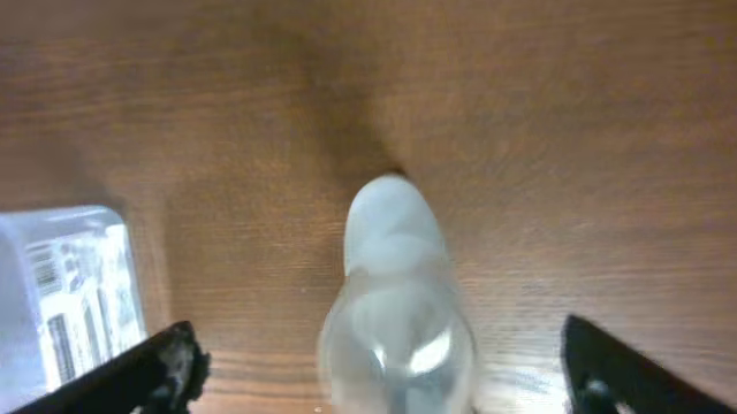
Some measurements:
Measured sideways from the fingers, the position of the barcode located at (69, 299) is 132 mm to the left.
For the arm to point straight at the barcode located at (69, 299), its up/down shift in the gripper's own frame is 36 mm down.
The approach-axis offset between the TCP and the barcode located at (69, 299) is 60 mm.
